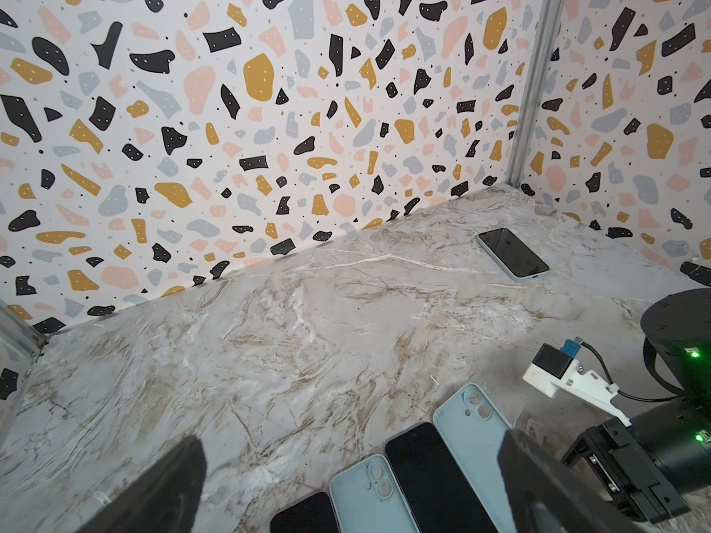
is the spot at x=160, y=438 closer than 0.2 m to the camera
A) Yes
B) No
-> B
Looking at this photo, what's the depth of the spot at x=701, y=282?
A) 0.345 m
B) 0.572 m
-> B
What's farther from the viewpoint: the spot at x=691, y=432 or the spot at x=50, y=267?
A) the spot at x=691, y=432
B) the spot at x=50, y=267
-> B
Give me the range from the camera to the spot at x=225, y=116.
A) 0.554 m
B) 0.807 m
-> A
